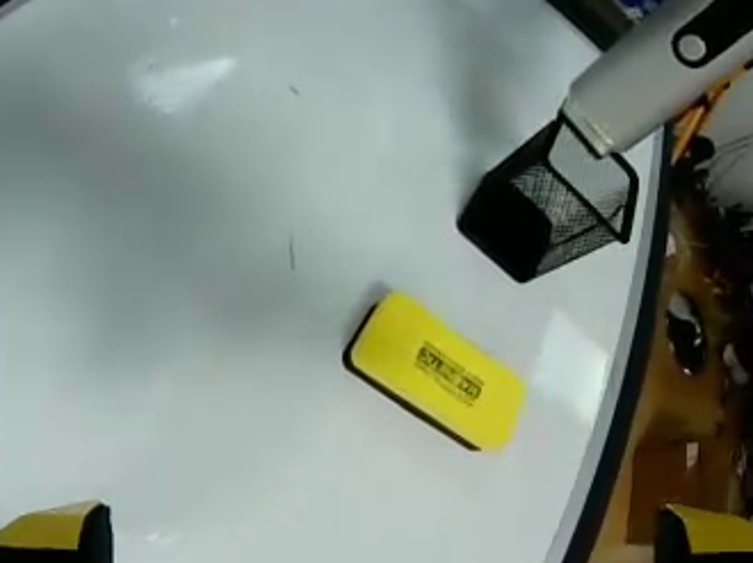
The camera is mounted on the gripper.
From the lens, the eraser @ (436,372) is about 270 millimeters away.
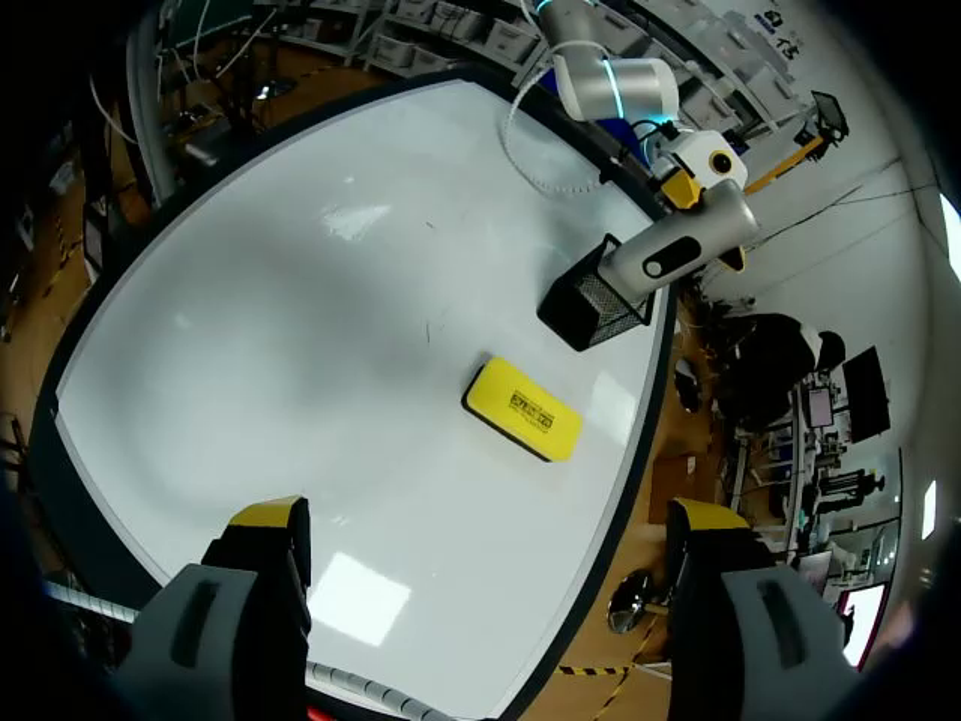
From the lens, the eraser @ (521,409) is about 270 millimeters away.
